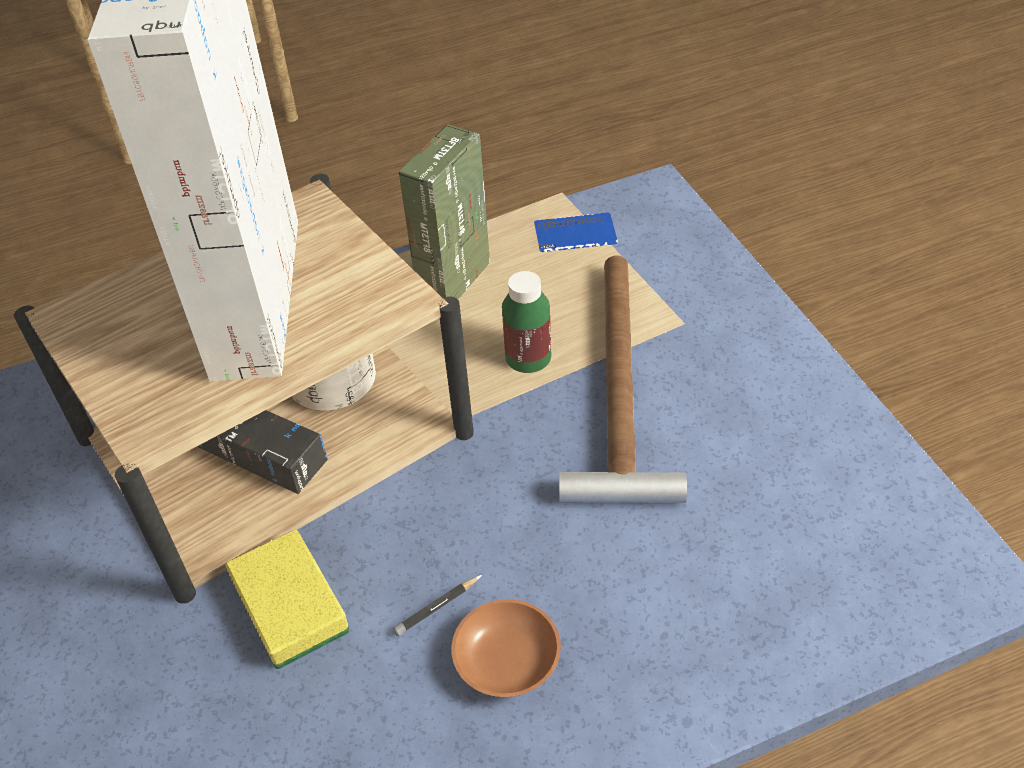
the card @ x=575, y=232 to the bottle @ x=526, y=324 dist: 0.225m
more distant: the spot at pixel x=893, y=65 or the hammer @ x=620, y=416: the spot at pixel x=893, y=65
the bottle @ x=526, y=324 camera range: 1.064m
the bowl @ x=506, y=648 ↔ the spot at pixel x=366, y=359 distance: 0.310m
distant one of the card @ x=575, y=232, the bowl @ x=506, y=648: the card
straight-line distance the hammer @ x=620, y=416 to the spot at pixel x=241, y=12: 0.469m
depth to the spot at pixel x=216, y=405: 0.877m
